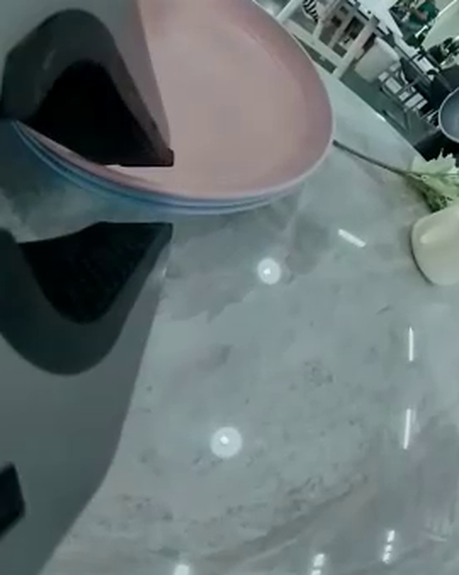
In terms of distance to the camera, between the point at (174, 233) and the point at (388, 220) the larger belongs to the point at (388, 220).
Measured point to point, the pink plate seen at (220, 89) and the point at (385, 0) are 140.8 centimeters apart.
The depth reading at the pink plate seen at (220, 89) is 15.0 centimeters.
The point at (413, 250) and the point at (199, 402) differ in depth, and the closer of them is the point at (199, 402).
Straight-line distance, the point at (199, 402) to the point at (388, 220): 24.4 centimeters.
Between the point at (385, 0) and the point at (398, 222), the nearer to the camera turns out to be the point at (398, 222).
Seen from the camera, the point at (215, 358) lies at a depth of 15.5 centimeters.
